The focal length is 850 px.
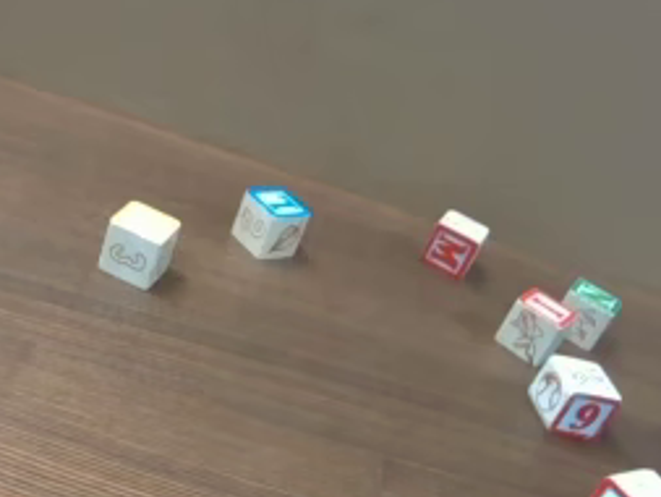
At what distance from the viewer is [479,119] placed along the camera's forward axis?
0.613 metres

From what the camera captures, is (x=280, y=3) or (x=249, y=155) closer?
(x=280, y=3)

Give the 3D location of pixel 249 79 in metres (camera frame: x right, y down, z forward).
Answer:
(-0.059, -0.118, 0.599)

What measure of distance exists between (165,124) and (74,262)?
213 mm

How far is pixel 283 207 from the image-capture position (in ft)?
1.642

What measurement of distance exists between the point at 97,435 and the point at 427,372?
0.641 ft

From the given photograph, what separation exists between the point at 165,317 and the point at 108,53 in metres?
0.255

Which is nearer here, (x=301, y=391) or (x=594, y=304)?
(x=301, y=391)

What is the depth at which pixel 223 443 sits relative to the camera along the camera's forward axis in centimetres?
35.5

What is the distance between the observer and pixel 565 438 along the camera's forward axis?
0.461 meters

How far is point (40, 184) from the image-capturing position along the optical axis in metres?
0.479

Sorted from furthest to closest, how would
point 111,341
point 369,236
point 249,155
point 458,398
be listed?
point 249,155 > point 369,236 > point 458,398 > point 111,341

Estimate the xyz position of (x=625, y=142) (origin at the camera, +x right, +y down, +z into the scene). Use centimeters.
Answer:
(20.0, -7.3, 62.1)

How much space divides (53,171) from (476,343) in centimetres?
27.2

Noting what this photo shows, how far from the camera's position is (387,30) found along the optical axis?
0.583m

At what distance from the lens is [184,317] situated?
42.3 cm

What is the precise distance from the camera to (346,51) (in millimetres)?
589

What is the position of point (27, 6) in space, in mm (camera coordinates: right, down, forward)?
(-212, -170, 574)

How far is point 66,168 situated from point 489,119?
11.53 inches

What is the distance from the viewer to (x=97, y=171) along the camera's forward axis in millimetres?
521

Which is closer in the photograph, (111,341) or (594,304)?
(111,341)

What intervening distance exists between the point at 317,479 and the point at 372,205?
302 millimetres

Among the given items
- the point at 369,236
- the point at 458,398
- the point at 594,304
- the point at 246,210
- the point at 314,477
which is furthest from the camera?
the point at 369,236
